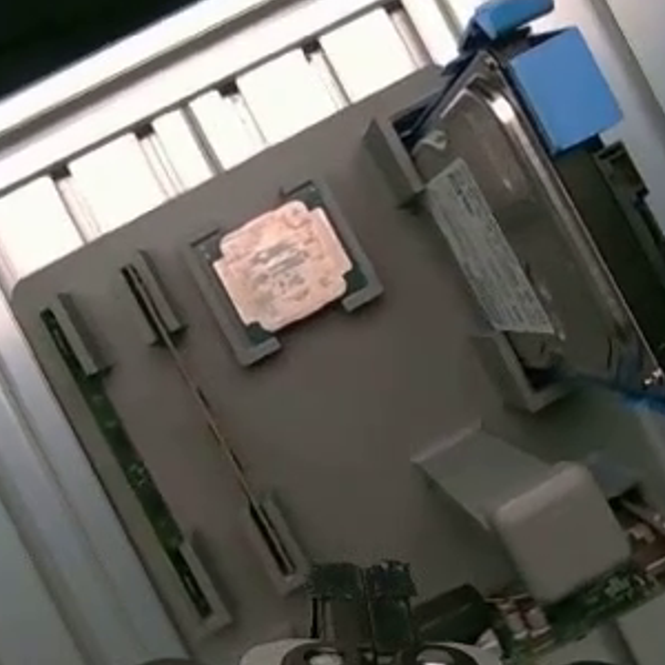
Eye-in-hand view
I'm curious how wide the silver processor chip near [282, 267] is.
Around 5 centimetres across.

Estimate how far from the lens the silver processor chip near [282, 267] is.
Roughly 35 centimetres.

